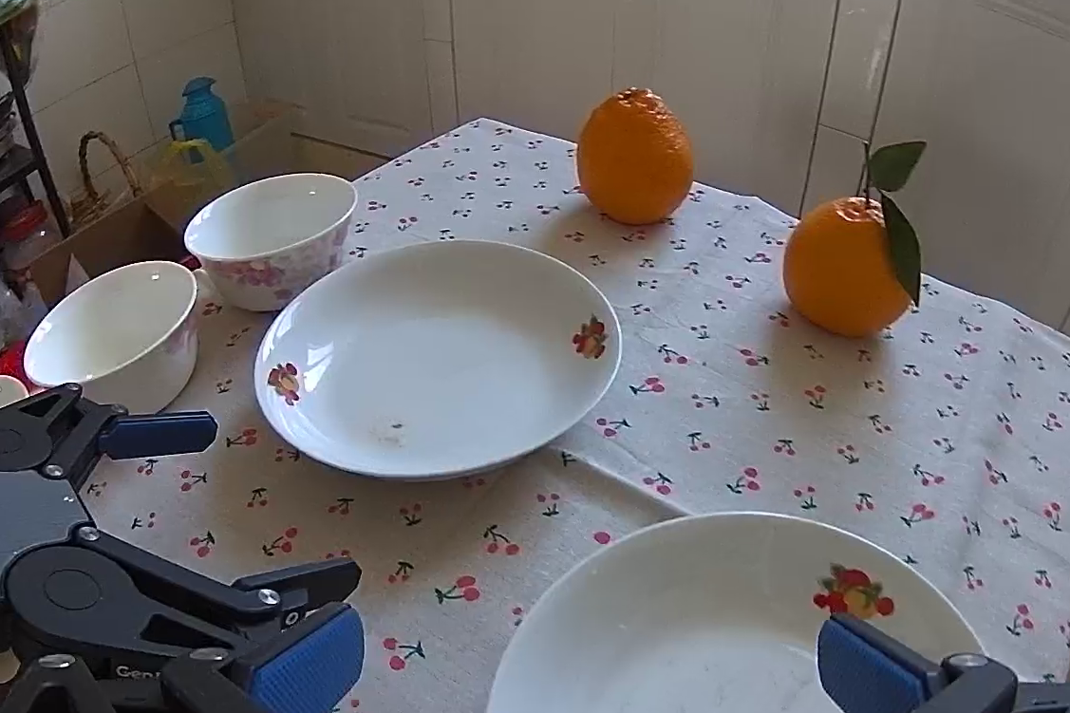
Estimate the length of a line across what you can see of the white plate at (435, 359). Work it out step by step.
Real size ≈ 18.0 cm
Edges: (258, 399), (615, 320)
Size in the image = √((615 - 258)² + (399 - 320)²) = 366 px
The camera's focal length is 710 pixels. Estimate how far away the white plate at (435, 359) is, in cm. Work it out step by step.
Depth = focal length · real size / size in the image = 710 · 18.0 / 366 = 34.9 cm
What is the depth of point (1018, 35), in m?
0.69
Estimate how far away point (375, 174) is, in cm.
52.8
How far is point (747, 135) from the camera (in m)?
1.04
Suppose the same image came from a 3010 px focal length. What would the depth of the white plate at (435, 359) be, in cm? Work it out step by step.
Depth = focal length · real size / size in the image = 3010 · 18.0 / 366 = 148.0 cm
